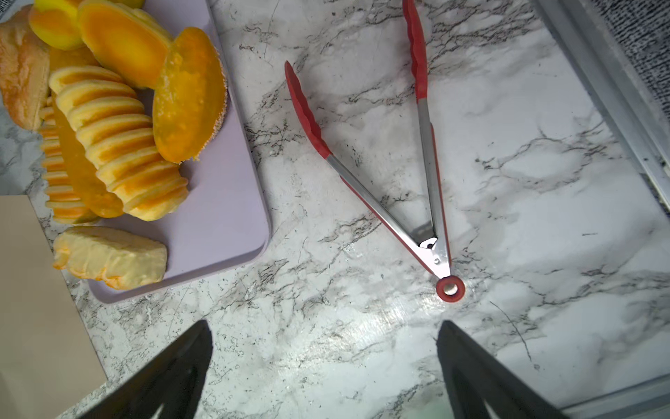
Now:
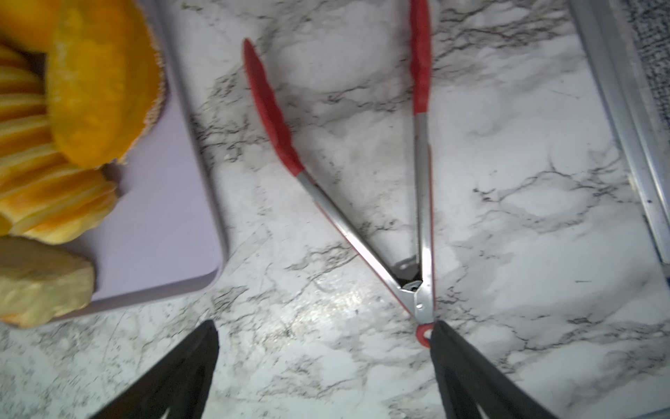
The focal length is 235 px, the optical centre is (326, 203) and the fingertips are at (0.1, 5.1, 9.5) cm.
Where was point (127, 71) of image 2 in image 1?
[206, 90]
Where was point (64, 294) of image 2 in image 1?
[148, 266]
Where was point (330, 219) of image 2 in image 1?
[356, 193]
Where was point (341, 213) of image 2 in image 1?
[365, 188]
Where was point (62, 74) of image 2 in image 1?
[165, 96]
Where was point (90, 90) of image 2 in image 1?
[182, 105]
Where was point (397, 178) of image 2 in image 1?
[408, 156]
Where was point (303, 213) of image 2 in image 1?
[332, 192]
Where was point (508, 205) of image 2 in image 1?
[507, 170]
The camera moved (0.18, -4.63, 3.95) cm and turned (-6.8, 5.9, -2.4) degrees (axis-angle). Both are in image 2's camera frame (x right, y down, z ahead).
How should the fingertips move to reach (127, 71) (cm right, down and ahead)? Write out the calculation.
In image 1: (206, 90)
Lens distortion: small
Corrected for the turn = (206, 90) rotated by (6.8, -5.9, 2.4) degrees = (170, 38)
Parallax in x = 170 - 127 = 43 px
Pixels from centre = 170 - 326 = -156 px
Depth = (focal length · move right - pixels from centre · move ahead) / parallax = (235 · 0.18 - (-156) · 3.95) / 43 = (42.3 - (-616.2)) / 43 = 658.5 / 43 = 15.3 cm
Right of the camera ≈ -13.0 cm
Down from the camera ≈ -8.1 cm
From the fingertips = (right, down, depth) - fingertips = (-13.0, -8.1, 15.3) - (0.1, 5.1, 9.5) = (-13.1, -13.2, 5.8) cm
If I closed now, would that point be between the fingertips? no
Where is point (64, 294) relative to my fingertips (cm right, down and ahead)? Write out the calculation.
In image 1: (148, 266)
Lens distortion: small
Corrected for the turn = (148, 266) rotated by (6.8, -5.9, 2.4) degrees = (109, 233)
Parallax in y = 233 - 294 = -61 px
Pixels from centre = 233 - 203 = 30 px
Depth = (focal length · move down - pixels from centre · move ahead) / parallax = (235 · (-4.63) - 30 · 3.95) / (-61) = (-1088.05 - 118.5) / (-61) = -1206.55 / (-61) = 19.8 cm
Right of the camera ≈ -22.2 cm
Down from the camera ≈ 7.2 cm
From the fingertips = (right, down, depth) - fingertips = (-22.2, 7.2, 19.8) - (0.1, 5.1, 9.5) = (-22.3, 2.1, 10.3) cm
If I closed now, would that point be between the fingertips? no
